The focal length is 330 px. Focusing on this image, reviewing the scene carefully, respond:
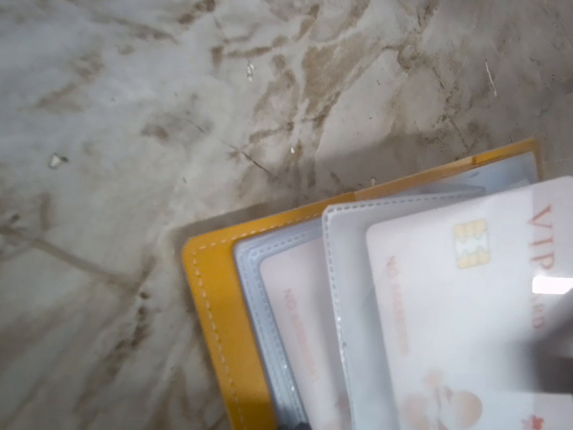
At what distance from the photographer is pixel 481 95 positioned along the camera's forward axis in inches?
7.08

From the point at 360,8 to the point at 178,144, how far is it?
10.0cm

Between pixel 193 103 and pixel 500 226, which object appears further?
pixel 193 103

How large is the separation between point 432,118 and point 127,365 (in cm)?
15.3

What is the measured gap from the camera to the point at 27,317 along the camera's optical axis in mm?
75

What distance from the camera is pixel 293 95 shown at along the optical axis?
12.3 centimetres

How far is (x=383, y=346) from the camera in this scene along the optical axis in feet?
0.28

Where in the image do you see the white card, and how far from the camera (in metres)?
(474, 317), 0.084 metres

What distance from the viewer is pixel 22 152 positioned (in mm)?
83

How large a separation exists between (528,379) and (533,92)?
0.605ft

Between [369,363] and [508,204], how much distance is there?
5.2cm

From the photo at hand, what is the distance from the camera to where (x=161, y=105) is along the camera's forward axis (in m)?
0.10

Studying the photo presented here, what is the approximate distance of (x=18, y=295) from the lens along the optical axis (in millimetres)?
75

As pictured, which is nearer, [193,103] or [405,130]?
[193,103]

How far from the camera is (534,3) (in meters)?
0.23

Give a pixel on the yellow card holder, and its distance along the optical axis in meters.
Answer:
(216, 307), 0.086 meters

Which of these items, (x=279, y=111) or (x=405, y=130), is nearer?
(x=279, y=111)

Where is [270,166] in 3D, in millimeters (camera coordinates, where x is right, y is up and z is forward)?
(-5, 14, 112)

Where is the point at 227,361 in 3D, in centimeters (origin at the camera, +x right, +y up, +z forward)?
(-1.6, -3.7, 8.5)
